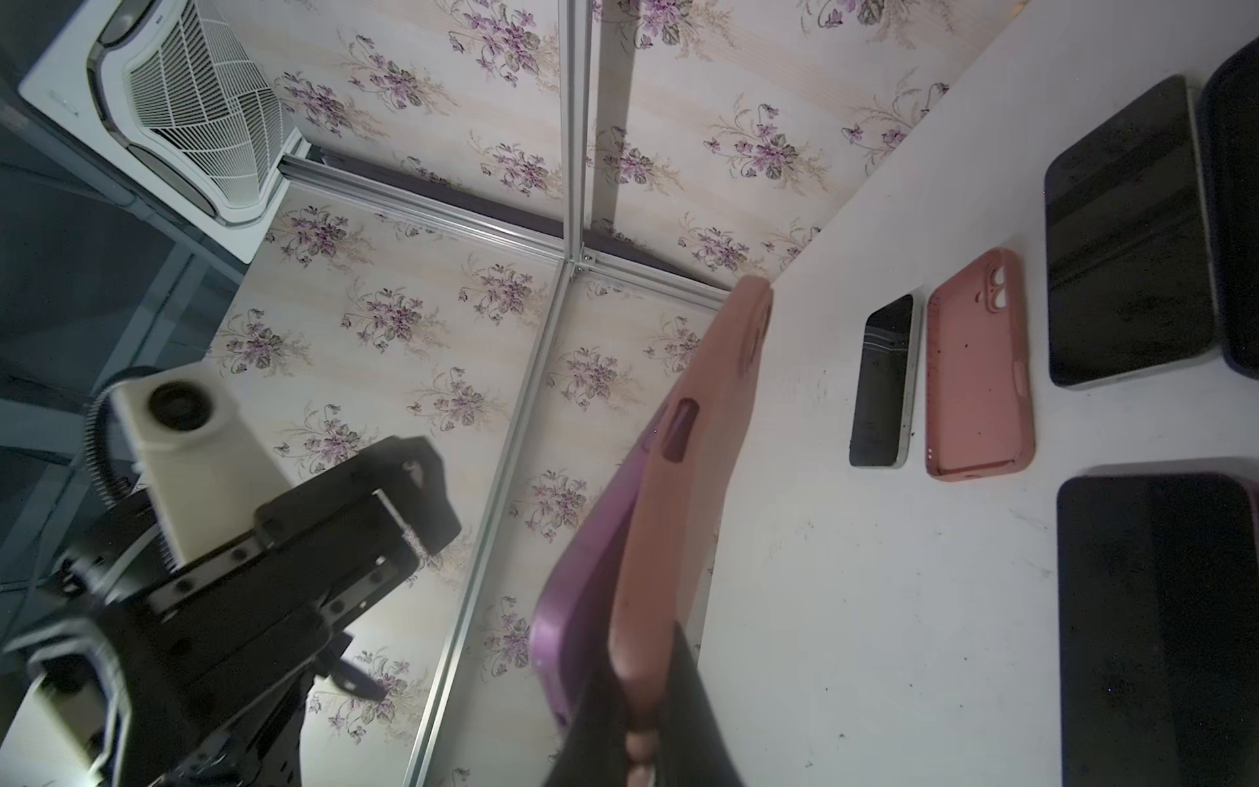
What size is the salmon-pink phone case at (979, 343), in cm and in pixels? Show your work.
Actual size ≈ 15.7 cm
Endpoints: (979, 256), (979, 477)
Apparent size = 477 − 256 = 221 px
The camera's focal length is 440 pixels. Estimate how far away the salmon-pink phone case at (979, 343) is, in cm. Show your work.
Depth = focal length × actual size ÷ apparent size = 440 × 15.7 ÷ 221 = 31.3 cm
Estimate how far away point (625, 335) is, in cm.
89.1
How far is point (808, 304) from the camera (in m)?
0.628
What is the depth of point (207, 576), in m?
0.195
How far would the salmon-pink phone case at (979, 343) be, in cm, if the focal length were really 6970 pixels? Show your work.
Depth = focal length × actual size ÷ apparent size = 6970 × 15.7 ÷ 221 = 495.2 cm
